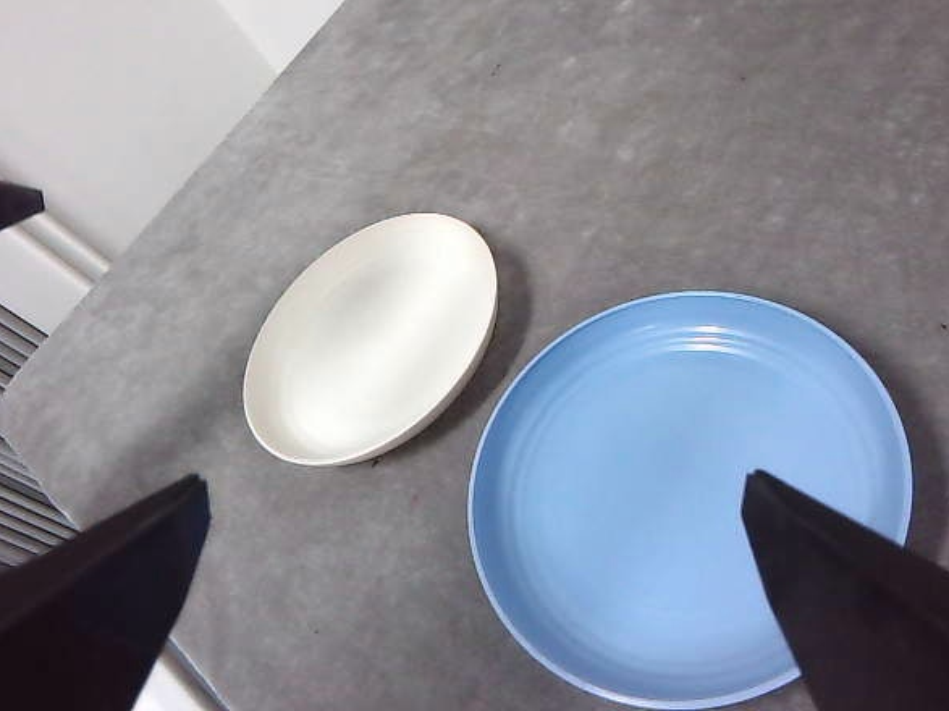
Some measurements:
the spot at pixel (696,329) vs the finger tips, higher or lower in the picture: higher
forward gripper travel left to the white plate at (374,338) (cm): 36.6
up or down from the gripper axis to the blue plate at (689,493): down
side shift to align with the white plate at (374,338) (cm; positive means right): -7.1
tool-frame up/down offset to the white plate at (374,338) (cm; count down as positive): 12.3
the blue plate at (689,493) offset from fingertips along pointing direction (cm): 18.4
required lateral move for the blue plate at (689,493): right
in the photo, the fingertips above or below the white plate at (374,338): below
